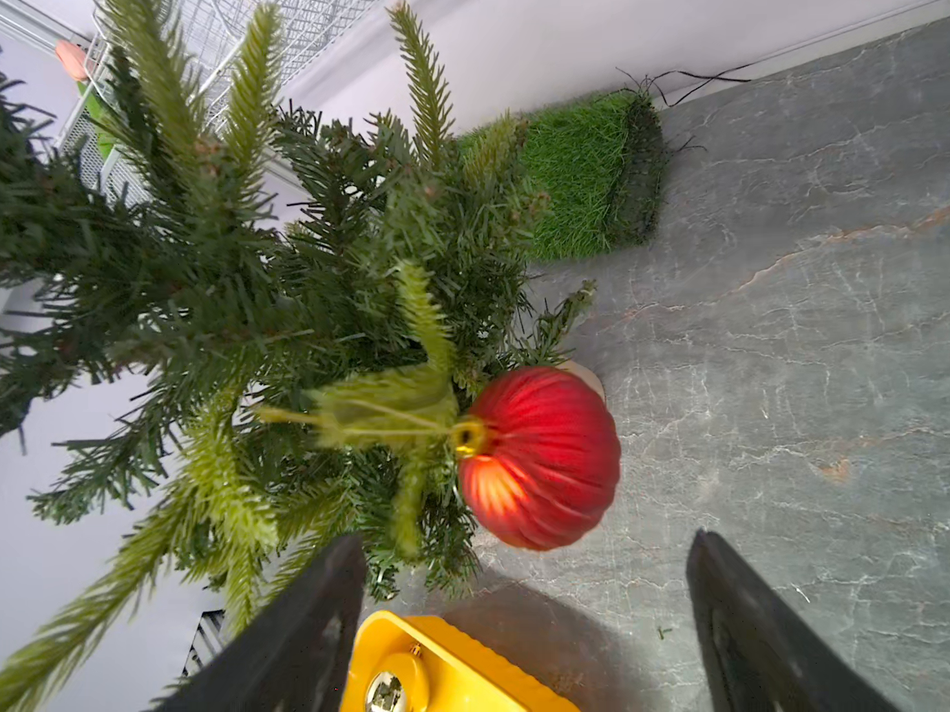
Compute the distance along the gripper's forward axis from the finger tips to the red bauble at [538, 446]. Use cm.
4
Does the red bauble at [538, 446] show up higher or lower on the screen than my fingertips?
higher
